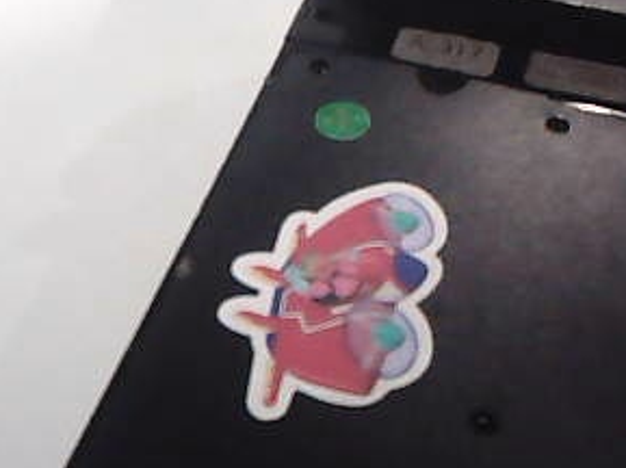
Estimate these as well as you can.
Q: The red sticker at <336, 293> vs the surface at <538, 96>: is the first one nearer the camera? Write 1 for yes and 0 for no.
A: 1
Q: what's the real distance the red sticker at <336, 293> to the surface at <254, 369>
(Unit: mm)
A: 20
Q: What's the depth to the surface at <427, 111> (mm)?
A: 186
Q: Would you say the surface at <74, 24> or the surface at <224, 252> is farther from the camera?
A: surface at <74, 24>
